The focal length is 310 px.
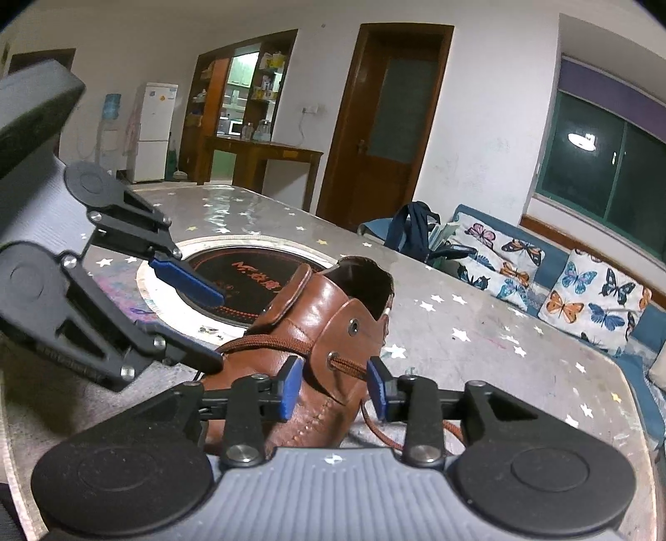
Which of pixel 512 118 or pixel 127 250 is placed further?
pixel 512 118

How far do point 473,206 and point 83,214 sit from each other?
2119 mm

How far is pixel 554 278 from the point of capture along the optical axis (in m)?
1.47

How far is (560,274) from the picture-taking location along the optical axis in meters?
1.45

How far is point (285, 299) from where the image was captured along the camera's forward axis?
0.661 feet

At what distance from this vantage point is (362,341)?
22.5cm

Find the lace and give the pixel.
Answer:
[350, 366]

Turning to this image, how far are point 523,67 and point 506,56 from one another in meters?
0.14

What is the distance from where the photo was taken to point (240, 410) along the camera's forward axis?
0.252 ft

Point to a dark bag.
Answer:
[412,229]

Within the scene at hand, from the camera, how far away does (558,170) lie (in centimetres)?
188.1

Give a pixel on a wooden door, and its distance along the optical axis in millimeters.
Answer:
(387, 125), 2343 millimeters

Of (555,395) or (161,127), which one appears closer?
(555,395)

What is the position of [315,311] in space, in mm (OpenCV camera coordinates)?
(-12, 15, 204)

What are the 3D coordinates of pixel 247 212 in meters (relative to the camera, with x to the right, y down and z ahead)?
(-0.202, -0.180, 0.688)

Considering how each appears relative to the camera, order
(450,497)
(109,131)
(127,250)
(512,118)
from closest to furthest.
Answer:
(450,497) < (127,250) < (512,118) < (109,131)

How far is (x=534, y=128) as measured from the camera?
58.25 inches

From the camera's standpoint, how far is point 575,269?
134.9 centimetres

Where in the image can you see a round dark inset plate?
[250,283]

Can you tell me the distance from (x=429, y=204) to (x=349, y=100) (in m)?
1.13

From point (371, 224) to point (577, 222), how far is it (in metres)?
1.75
